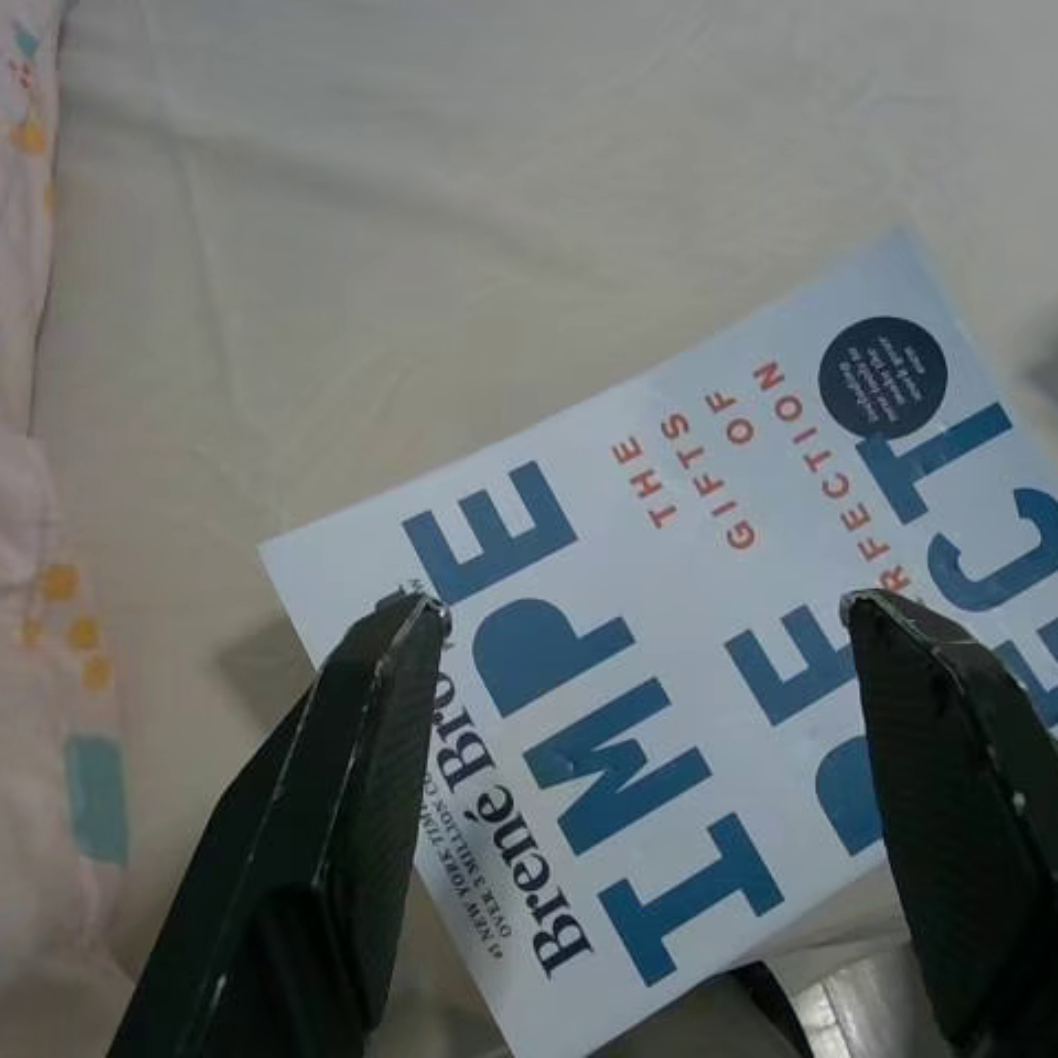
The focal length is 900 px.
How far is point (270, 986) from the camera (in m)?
0.066
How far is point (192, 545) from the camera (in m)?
0.299
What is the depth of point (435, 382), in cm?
33.3
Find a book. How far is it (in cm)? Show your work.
Position in the image: (649, 799)
Opposite edges: (591, 399), (850, 886)
Apparent span = √((850 - 591)² + (886 - 399)²) = 552 px
Physical span ≈ 14.7 cm
Distance = focal length · physical span / apparent span = 900 · 14.7 / 552 = 24.0 cm
